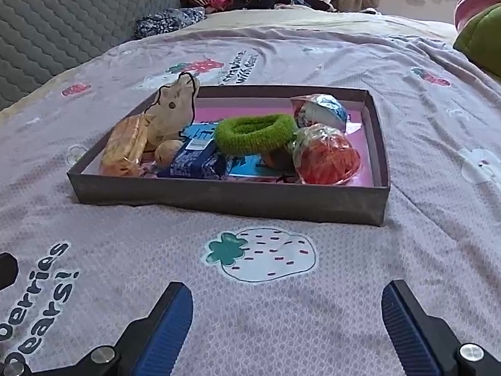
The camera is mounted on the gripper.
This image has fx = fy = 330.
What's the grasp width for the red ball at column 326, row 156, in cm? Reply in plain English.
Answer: The real width of the red ball at column 326, row 156 is roughly 5.1 cm.
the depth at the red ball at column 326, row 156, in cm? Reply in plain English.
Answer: Along the camera's viewing axis, the red ball at column 326, row 156 is 25.6 cm out.
